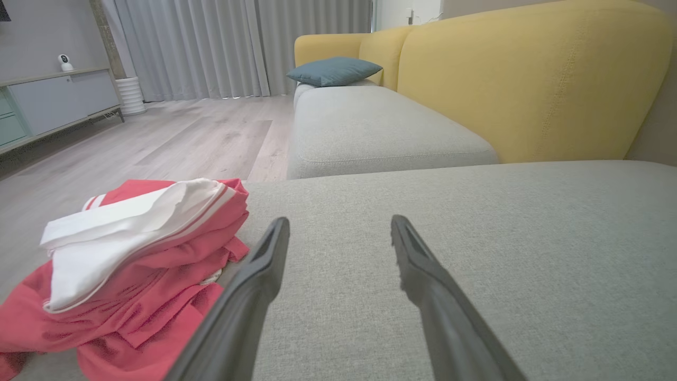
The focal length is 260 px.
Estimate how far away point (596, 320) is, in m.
0.204
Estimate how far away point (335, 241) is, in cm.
29.7
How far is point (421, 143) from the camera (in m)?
0.671
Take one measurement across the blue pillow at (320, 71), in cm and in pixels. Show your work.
Actual size ~ 64.8 cm
Opposite edges: (287, 73), (380, 69)
Size in the image = sqrt((380 - 287)**2 + (73 - 69)**2) = 93 px
